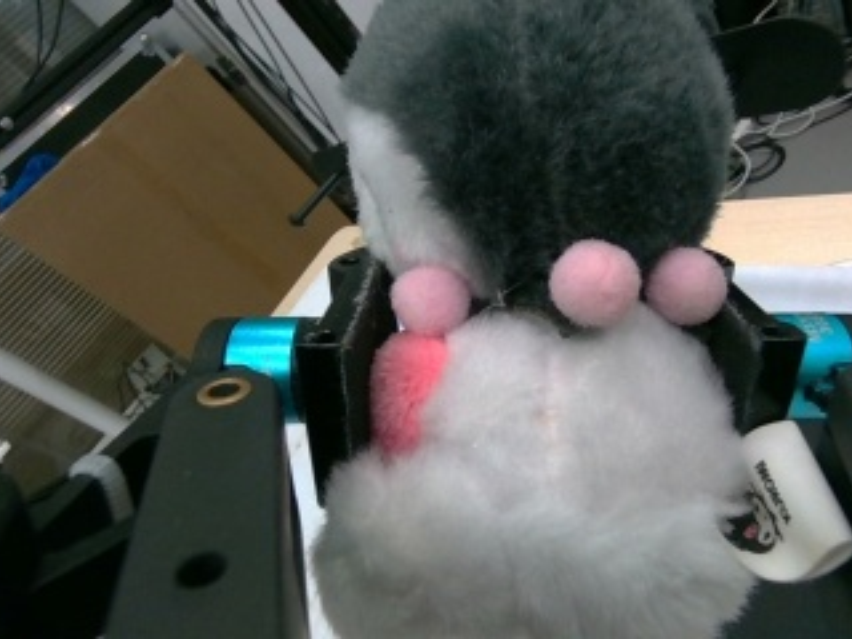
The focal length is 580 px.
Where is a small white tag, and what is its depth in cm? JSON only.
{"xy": [792, 539], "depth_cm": 7.0}
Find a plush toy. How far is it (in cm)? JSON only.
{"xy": [531, 501], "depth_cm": 7.5}
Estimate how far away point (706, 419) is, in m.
0.083
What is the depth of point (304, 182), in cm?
201.1
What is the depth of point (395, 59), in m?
0.085
